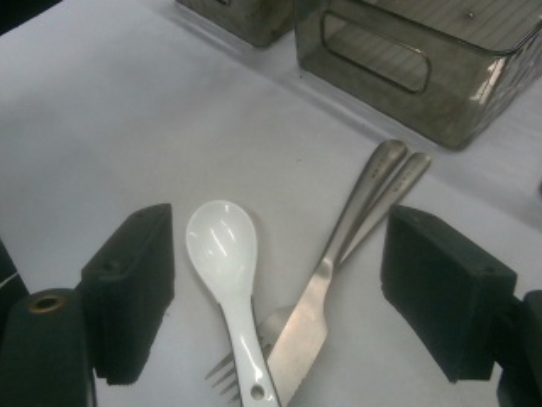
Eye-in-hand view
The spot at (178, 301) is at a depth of 21.8 cm.
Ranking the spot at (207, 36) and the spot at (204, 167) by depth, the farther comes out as the spot at (207, 36).
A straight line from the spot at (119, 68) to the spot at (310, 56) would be 18.6 cm long.
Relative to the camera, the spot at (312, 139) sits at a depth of 27.0 cm.
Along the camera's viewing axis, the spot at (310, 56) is 29.0 cm out.
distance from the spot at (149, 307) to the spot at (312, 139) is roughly 21.2 cm
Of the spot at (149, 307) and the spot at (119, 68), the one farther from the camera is the spot at (119, 68).
